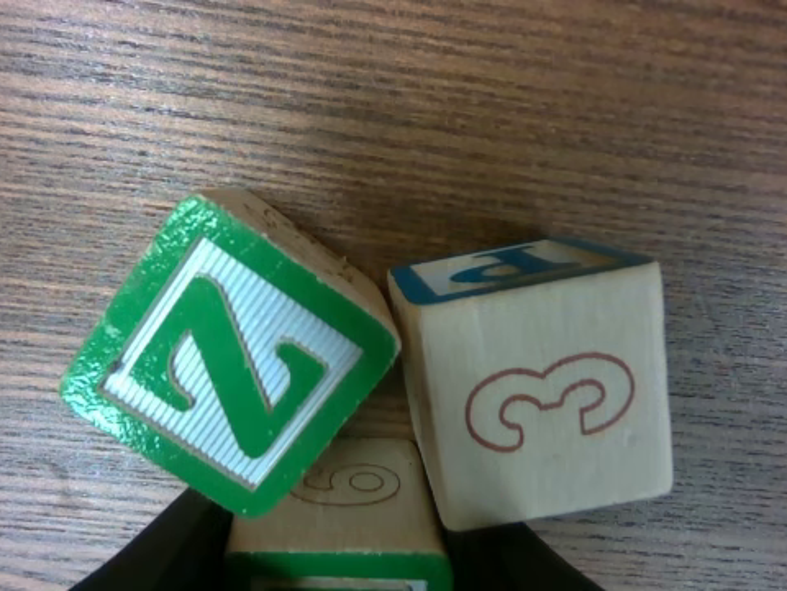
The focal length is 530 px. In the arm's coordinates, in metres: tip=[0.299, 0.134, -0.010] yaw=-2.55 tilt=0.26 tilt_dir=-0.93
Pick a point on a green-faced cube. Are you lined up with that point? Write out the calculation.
Green-faced cube: pixel (348, 536)
Where the gripper would land: (338, 476)
Gap right in the image ~ 0.003 m
Gap up in the image ~ 0.009 m, after correcting for the viewing angle (in raw pixels, the point is below the landing spot)
Image right, in the arm's axes = (cos(yaw), sin(yaw)) = (cos(-2.55), sin(-2.55)) = (-0.830, -0.558)
Image up, in the arm's axes = (-sin(yaw), cos(yaw)) = (0.558, -0.830)
Move = gap right * image right + gap up * image up = 0.003 * (-0.830, -0.558) + 0.009 * (0.558, -0.830) = (0.003, -0.009) m
Goal = tip + move = (0.299, 0.134) + (0.003, -0.009) = (0.302, 0.125) m
Distance to move = sqrt(0.003**2 + (-0.009)**2) = 0.009 m
Lined up (within 0.02 m)? 0.009 < 0.02, so yes
